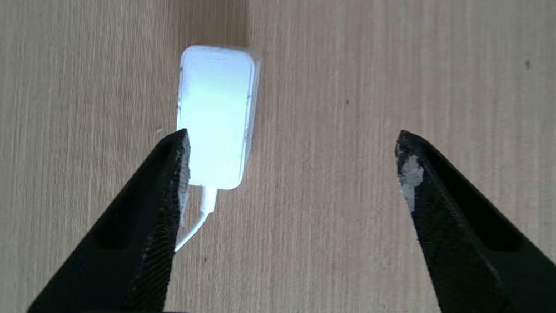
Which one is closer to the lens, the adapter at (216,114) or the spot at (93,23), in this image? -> adapter at (216,114)
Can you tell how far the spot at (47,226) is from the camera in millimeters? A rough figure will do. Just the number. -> 183
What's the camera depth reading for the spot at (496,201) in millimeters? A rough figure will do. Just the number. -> 193
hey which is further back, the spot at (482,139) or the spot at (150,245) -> spot at (482,139)
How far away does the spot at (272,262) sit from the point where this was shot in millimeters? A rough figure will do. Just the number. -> 189
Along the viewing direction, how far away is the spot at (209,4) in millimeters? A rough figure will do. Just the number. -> 190
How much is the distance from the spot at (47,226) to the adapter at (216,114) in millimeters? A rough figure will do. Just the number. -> 118
